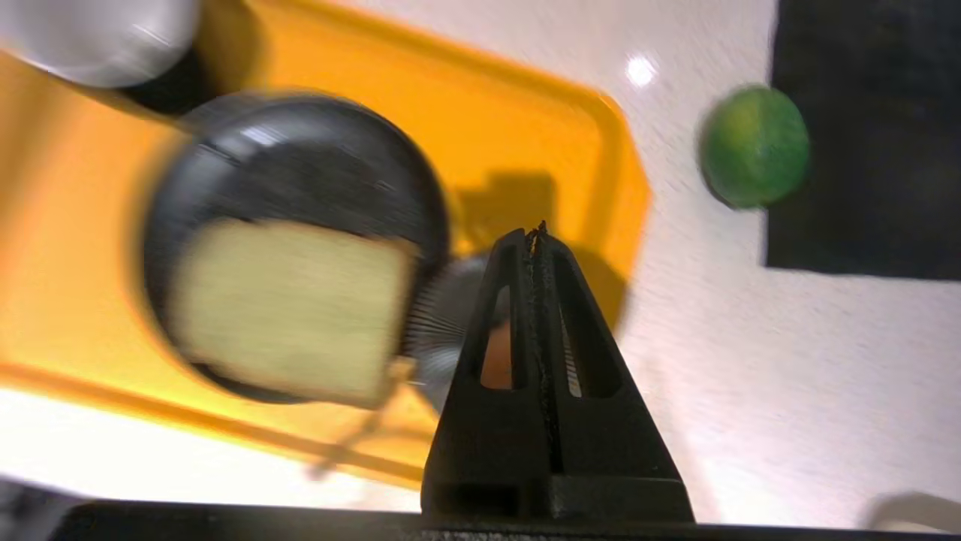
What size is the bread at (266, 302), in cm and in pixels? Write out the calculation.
Physical span ≈ 13.8 cm
Endpoints: (174, 285), (400, 329)
Apparent span = √((400 - 174)² + (329 - 285)²) = 230 px
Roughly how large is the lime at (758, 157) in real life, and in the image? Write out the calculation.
Physical span ≈ 7.8 cm
Endpoints: (728, 97), (779, 198)
Apparent span = √((779 - 728)² + (198 - 97)²) = 113 px
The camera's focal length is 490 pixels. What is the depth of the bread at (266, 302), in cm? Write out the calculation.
Depth = focal length × physical span / apparent span = 490 × 13.8 / 230 = 29.4 cm
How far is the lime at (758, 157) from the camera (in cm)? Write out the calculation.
Depth = focal length × physical span / apparent span = 490 × 7.8 / 113 = 33.8 cm
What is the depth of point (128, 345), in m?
0.31
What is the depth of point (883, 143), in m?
0.40
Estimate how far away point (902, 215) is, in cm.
39.5
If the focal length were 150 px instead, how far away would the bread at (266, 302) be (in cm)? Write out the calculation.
Depth = focal length × physical span / apparent span = 150 × 13.8 / 230 = 9.0 cm
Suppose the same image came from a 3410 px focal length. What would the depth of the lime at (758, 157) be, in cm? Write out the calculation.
Depth = focal length × physical span / apparent span = 3410 × 7.8 / 113 = 235.4 cm
